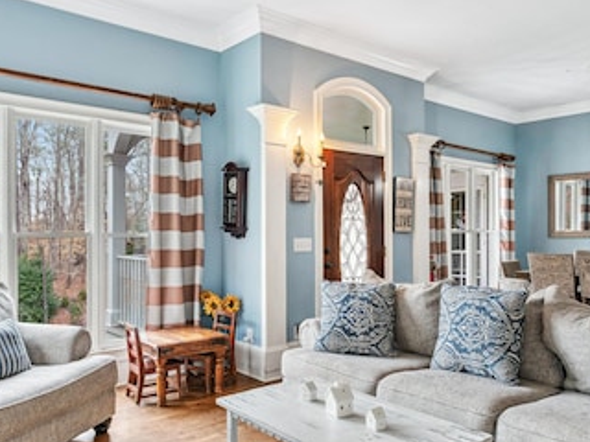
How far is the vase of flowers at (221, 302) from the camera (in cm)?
445.3
